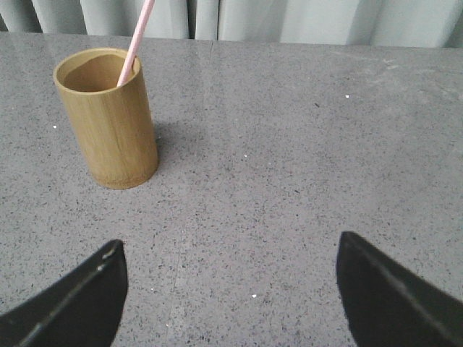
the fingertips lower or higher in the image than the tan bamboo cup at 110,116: Lower.
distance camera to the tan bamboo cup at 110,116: 0.325 m.
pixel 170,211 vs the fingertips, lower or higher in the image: Higher.
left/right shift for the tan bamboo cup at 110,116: 0.113 m left.
